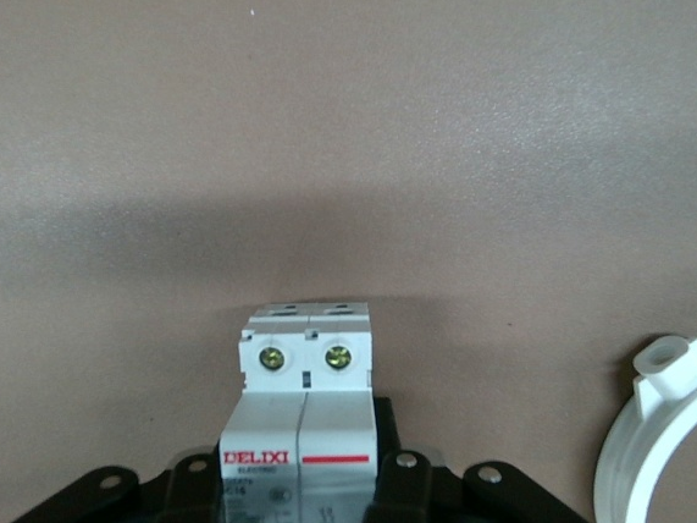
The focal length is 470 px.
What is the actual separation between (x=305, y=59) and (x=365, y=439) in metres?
0.117

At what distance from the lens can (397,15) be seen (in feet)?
0.491

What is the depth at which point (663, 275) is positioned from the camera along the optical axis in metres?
0.160

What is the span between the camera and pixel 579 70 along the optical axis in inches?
5.92

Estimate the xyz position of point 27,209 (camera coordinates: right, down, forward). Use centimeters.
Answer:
(-11.4, -1.8, 16.5)

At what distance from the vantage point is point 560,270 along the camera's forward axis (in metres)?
0.161

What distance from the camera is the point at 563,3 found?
0.147 metres

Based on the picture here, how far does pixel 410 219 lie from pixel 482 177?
2.8cm

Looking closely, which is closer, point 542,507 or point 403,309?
point 542,507

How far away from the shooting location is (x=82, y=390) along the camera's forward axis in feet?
0.573

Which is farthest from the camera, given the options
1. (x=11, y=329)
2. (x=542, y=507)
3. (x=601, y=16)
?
(x=11, y=329)

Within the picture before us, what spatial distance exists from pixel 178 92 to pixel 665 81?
0.159 meters

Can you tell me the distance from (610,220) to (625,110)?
36mm

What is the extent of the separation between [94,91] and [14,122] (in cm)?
3.1

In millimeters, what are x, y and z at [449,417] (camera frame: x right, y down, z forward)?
(36, 56, 171)

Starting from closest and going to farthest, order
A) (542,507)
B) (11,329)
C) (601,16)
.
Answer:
(542,507) < (601,16) < (11,329)

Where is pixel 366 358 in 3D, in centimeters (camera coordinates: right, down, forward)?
(0.5, 2.6, 12.6)

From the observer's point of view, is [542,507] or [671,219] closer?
[542,507]

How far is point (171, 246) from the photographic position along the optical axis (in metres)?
0.165

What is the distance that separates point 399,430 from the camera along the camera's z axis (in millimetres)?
172

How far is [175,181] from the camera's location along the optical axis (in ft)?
0.528

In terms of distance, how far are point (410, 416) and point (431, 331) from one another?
0.032 metres
